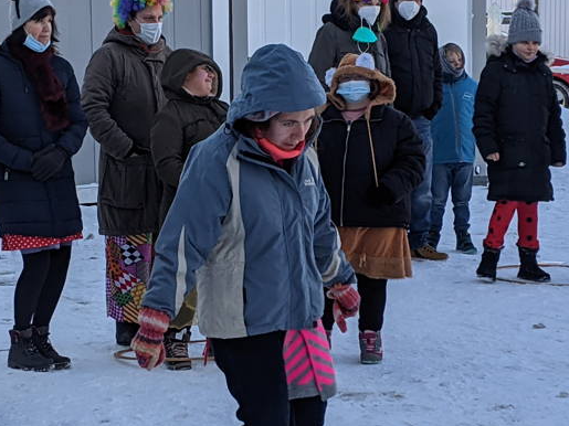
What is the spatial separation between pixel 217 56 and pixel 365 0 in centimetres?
354

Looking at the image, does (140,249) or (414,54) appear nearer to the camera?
(140,249)

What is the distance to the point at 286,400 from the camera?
4502 mm

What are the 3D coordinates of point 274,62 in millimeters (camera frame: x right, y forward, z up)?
(-29, 4463, 441)

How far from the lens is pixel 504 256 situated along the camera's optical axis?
10049 mm

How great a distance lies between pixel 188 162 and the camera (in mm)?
4599

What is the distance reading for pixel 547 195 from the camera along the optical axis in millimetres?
8998

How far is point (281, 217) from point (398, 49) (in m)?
5.27

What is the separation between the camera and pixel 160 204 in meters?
7.07

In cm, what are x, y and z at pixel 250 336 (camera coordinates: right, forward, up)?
(-10, 444, -36)

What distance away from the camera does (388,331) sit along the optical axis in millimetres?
7904

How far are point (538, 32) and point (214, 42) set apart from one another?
4.21 metres

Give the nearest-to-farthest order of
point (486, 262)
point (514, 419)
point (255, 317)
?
point (255, 317)
point (514, 419)
point (486, 262)

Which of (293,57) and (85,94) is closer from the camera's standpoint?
(293,57)

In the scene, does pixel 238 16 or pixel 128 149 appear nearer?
pixel 128 149

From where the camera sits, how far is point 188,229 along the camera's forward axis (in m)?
4.45

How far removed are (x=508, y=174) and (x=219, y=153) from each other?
467 centimetres

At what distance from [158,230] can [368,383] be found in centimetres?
123

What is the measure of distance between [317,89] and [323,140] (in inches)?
99.2

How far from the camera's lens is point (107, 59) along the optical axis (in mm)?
7105

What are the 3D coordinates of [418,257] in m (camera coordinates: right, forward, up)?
(0.87, 10.01, -0.29)

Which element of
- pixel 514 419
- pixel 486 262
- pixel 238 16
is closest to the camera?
pixel 514 419

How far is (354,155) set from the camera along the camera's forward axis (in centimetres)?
698
